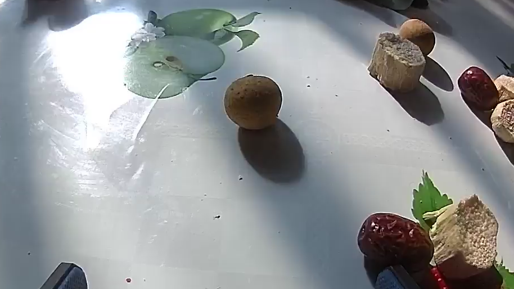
Question: What would you say the width of the small round tan fruit at (252,101) is, in centimetres?
Answer: 2.3 centimeters

Question: Give me the depth of the small round tan fruit at (252,101). Give it in centimetres.
Answer: 13.5 centimeters

